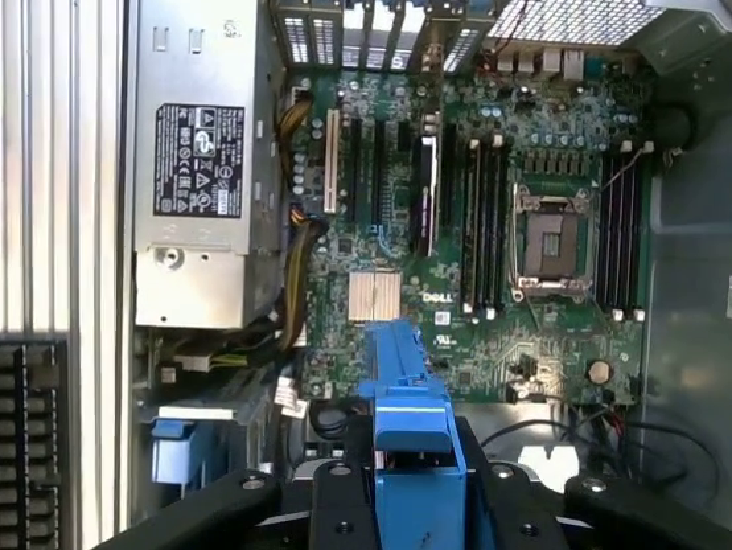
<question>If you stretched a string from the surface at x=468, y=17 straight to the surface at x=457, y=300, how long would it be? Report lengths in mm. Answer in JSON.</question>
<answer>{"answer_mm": 229}</answer>
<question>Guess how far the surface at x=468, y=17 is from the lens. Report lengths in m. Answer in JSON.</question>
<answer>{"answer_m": 0.34}</answer>
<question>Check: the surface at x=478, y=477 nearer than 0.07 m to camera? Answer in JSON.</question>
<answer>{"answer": false}</answer>
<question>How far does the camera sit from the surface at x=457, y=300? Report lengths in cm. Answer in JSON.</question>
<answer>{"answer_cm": 46}</answer>
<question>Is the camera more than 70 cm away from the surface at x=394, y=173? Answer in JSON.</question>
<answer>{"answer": false}</answer>
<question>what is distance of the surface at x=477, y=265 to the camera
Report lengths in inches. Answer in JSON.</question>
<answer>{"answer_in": 18}</answer>
